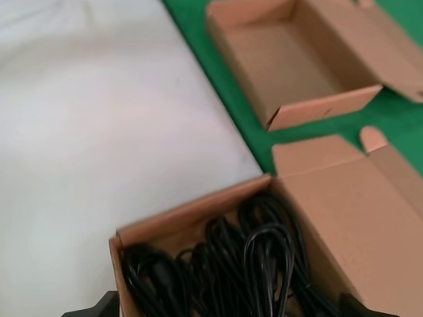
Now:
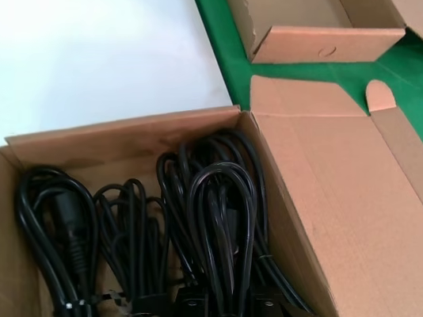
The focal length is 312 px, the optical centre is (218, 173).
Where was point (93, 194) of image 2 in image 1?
[174, 259]
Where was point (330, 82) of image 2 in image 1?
[331, 135]
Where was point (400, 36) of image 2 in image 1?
[379, 90]
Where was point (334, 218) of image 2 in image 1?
[357, 247]
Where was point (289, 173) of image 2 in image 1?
[317, 219]
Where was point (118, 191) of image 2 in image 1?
[190, 253]
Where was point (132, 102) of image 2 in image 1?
[184, 180]
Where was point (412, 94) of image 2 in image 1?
[398, 131]
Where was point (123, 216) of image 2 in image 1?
[200, 272]
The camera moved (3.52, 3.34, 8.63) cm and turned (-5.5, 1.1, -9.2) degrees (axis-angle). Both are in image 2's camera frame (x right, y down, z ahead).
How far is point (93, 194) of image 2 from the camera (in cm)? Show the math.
In image 1: (174, 259)
Lens distortion: small
Without the rotation = (174, 259) rotated by (5.5, -1.1, 9.2) degrees = (158, 219)
Shift in x = 158 - 93 = 65 px
Pixels from centre = 158 - 218 = -60 px
Depth = (focal length * move right - pixels from centre * move ahead) / shift = (312 * 3.52 - (-60) * 8.63) / 65 = (1098.24 - (-517.8)) / 65 = 1616.04 / 65 = 24.9 cm
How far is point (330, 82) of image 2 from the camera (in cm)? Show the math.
In image 1: (331, 135)
Lens distortion: small
Without the rotation = (331, 135) rotated by (5.5, -1.1, 9.2) degrees = (333, 123)
Shift in y = 123 - 82 = 41 px
Pixels from centre = 123 - 173 = -50 px
Depth = (focal length * move down - pixels from centre * move ahead) / shift = (312 * 3.34 - (-50) * 8.63) / 41 = (1042.08 - (-431.5)) / 41 = 1473.58 / 41 = 35.9 cm
